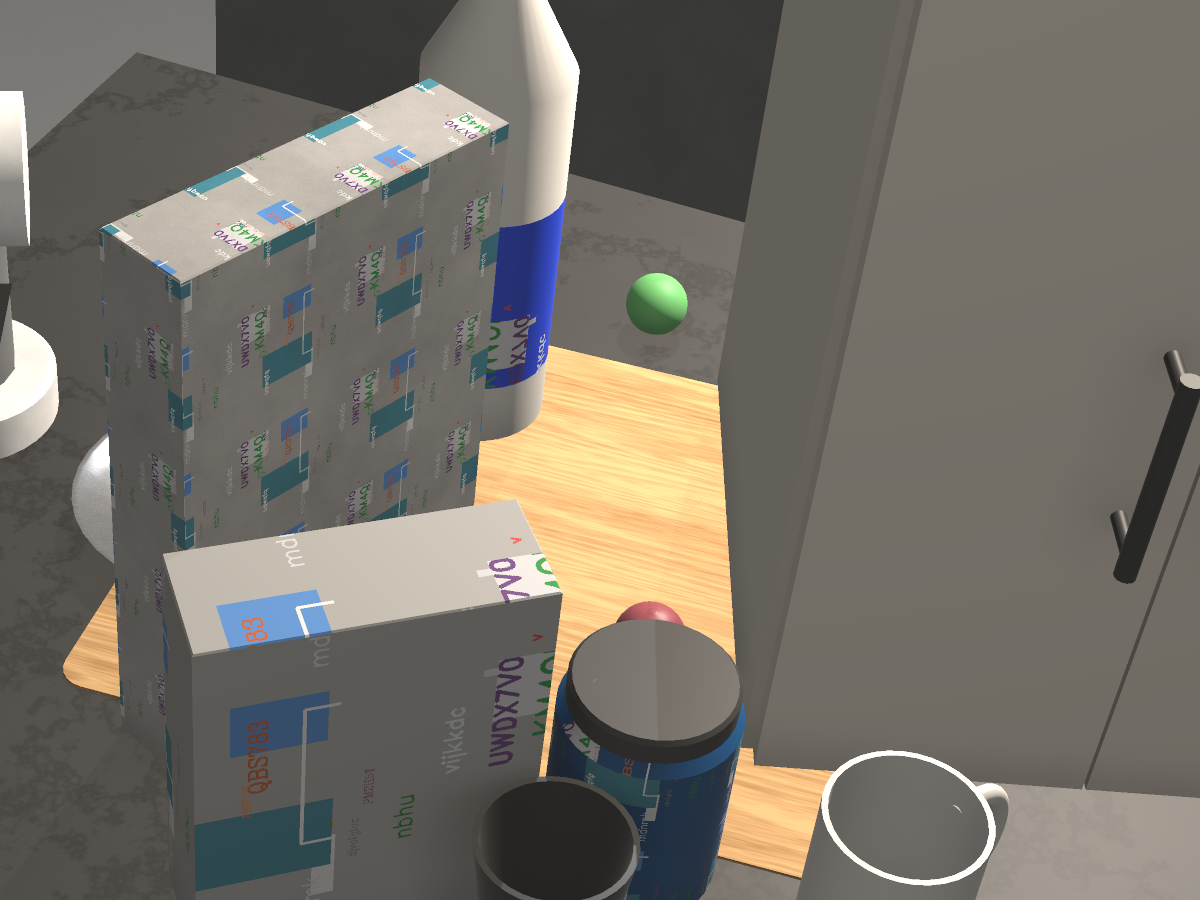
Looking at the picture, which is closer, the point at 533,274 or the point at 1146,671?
the point at 1146,671

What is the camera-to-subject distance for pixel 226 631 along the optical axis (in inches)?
35.45

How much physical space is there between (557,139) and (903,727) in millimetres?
370

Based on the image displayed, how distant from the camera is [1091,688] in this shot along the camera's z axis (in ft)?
3.656

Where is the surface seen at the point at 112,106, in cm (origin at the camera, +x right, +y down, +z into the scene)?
(-34.8, -24.5, 158.3)

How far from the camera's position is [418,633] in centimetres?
92.5

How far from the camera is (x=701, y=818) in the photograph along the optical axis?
102.5 cm

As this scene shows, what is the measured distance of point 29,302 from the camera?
139.7 cm

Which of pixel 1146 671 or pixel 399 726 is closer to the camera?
pixel 399 726

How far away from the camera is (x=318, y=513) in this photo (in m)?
1.073

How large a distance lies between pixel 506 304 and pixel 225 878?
1.361ft

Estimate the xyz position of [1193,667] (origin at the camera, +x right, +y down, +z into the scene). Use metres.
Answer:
(0.296, 0.108, 1.105)

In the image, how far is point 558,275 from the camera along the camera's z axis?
1480 mm

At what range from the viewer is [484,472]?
51.70 inches

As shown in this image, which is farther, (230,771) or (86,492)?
(86,492)

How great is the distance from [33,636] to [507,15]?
414 millimetres

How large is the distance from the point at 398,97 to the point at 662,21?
0.650m
